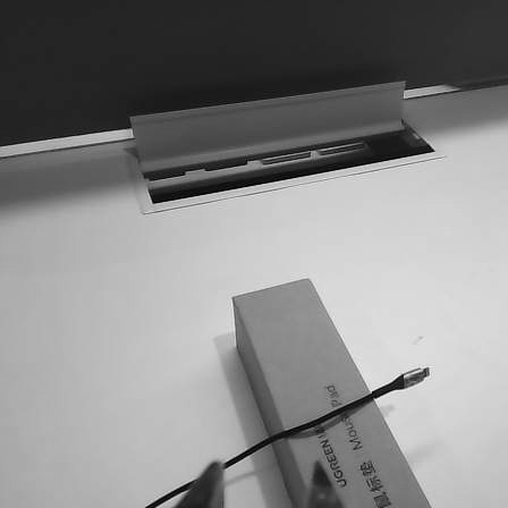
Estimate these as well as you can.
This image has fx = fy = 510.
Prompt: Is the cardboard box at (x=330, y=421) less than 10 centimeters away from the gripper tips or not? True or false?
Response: False.

